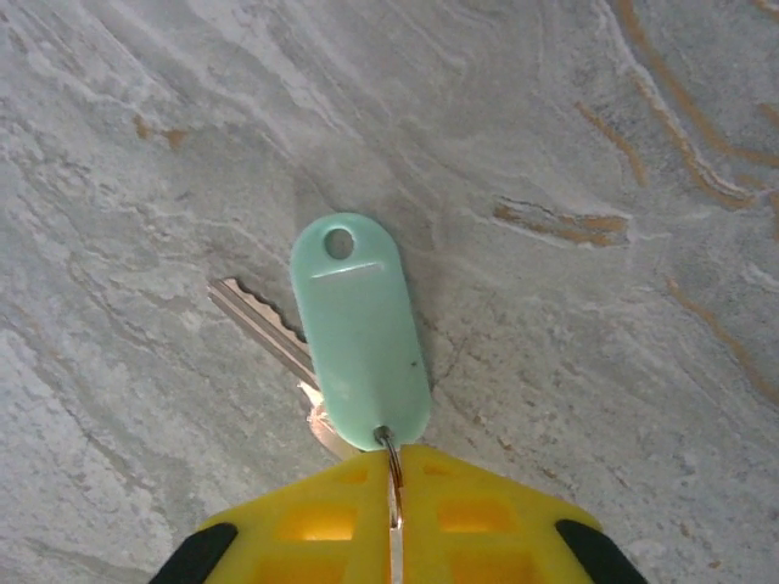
The arm's lateral step to align the jaws with the metal key at (250, 313) is 3 cm left.
To face the pale teal key at (345, 267) head-on, the hand should translate 1 cm left and 4 cm up.
In the gripper's camera frame, the direction toward the metal key at (250, 313) is up.
To be level with the metal key at (250, 313), the gripper must still advance 2 cm.
